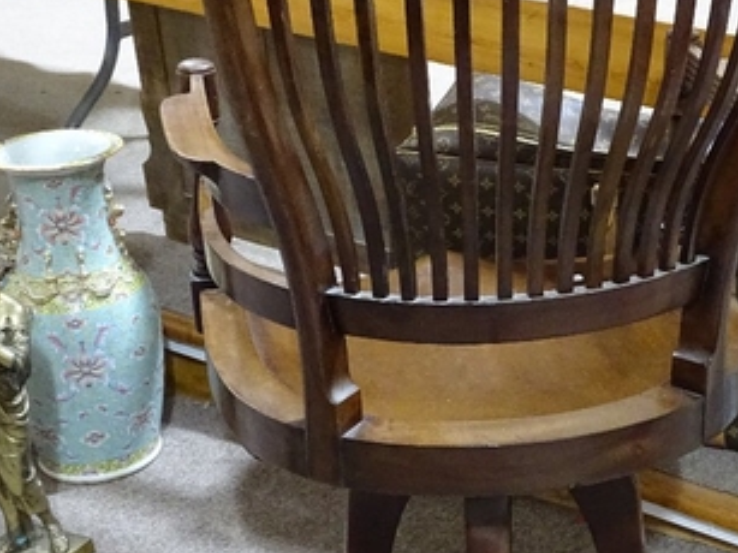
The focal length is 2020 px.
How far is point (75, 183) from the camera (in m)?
2.290
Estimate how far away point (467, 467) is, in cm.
171.0
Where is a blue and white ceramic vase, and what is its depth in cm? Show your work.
Pixel: (82, 308)
Edges: (51, 131), (111, 479)
Apparent size = √((111 − 51)² + (479 − 131)²) = 353 px
True size ≈ 41.2 cm
Depth = focal length × true size ÷ apparent size = 2020 × 41.2 ÷ 353 = 235.8 cm
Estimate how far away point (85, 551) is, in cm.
228.3
